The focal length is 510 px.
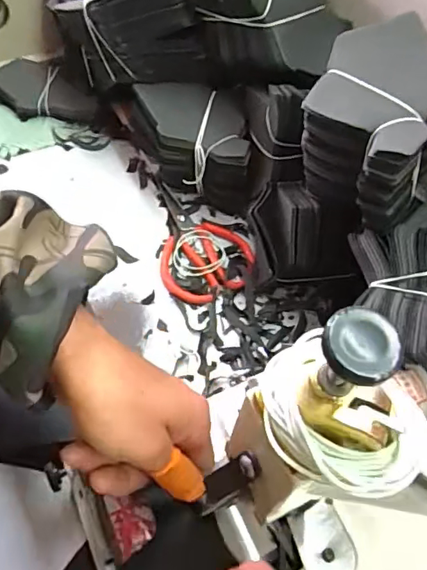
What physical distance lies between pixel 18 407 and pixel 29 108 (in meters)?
0.433

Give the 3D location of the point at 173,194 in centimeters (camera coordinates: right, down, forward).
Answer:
(-5.1, -11.7, 64.7)

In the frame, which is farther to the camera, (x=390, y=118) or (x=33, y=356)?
(x=390, y=118)

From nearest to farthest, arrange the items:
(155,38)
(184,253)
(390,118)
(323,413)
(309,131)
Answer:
(323,413) < (390,118) < (309,131) < (155,38) < (184,253)

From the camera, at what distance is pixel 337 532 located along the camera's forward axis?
1.078 feet

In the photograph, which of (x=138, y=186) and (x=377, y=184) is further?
(x=138, y=186)

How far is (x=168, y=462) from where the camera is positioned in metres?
0.292

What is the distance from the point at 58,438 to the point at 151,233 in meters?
0.262

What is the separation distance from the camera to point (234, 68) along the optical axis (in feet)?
1.802

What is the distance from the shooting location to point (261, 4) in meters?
0.463

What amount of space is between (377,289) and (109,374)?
0.232 m

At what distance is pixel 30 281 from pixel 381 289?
0.266m

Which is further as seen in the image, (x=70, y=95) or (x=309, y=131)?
(x=70, y=95)

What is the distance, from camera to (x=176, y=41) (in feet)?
1.780

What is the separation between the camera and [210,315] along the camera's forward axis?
56.6 cm

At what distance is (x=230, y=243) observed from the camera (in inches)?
24.22

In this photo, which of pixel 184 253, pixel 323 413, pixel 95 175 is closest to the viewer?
pixel 323 413

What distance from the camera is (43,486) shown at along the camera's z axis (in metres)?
0.474

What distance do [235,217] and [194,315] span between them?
0.147 m

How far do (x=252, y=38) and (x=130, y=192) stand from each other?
9.58 inches

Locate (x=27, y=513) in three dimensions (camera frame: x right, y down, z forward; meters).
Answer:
(-0.160, 0.196, 0.463)

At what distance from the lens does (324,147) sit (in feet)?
1.416

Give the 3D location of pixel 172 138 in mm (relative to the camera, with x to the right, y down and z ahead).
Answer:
(-45, -166, 562)
